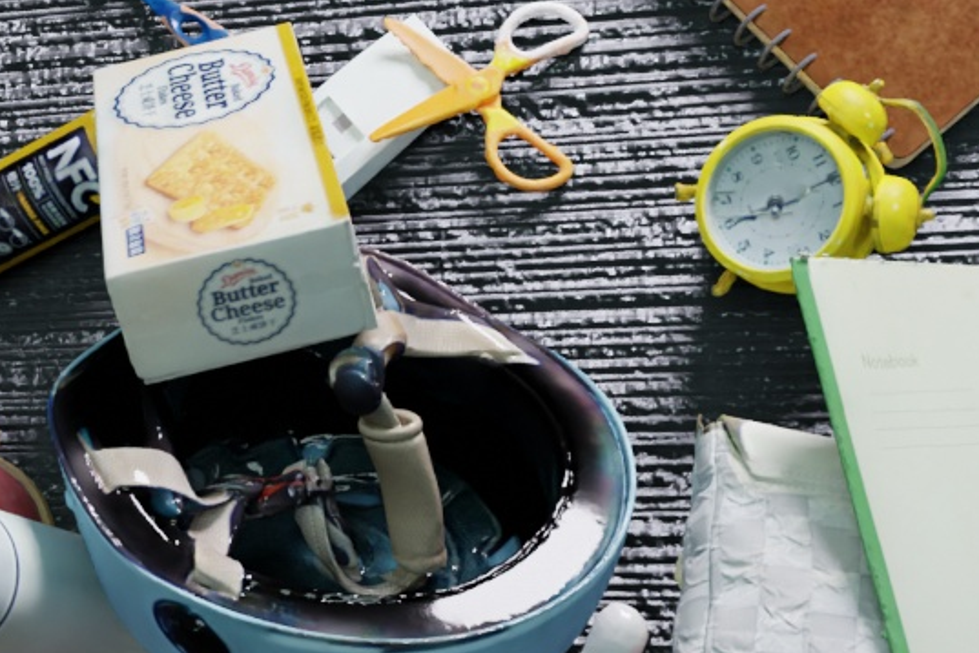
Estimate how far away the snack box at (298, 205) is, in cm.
76.1
